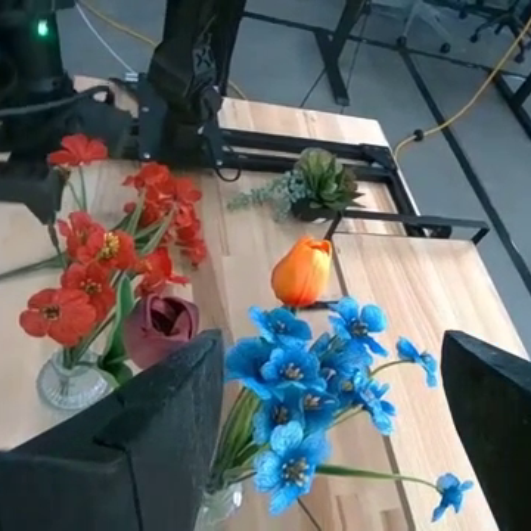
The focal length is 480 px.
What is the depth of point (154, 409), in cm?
6.8
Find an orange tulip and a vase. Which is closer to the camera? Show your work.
Orange tulip: pixel (301, 272), depth ≈ 28.3 cm
Vase: pixel (71, 388), depth ≈ 39.6 cm
Comparison: 28.3 < 39.6
Closer: orange tulip
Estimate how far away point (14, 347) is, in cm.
49.7
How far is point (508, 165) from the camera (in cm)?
278.2
